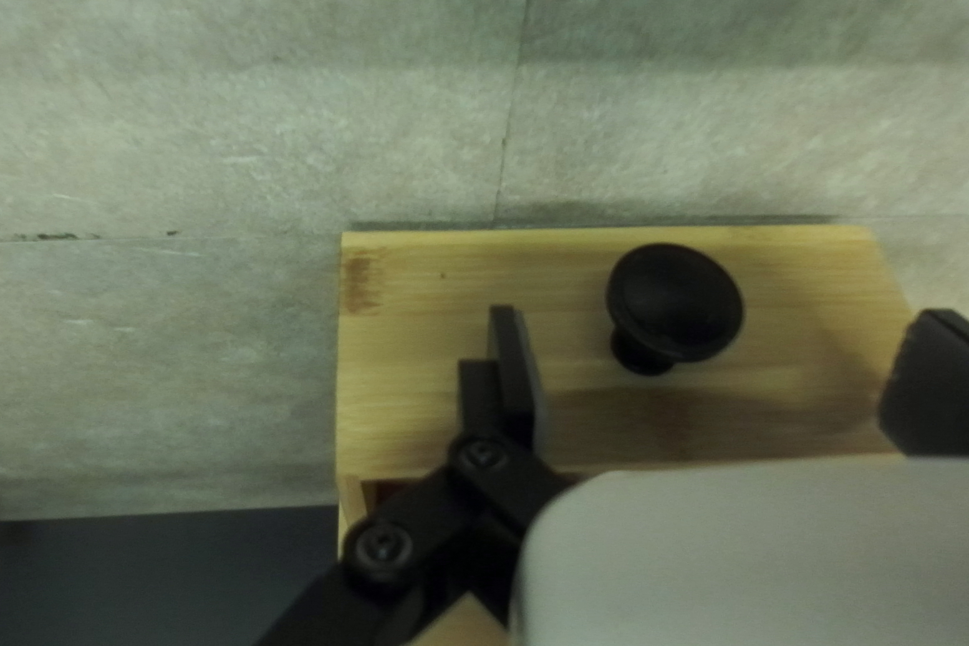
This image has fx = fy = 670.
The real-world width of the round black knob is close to 3.1 cm.
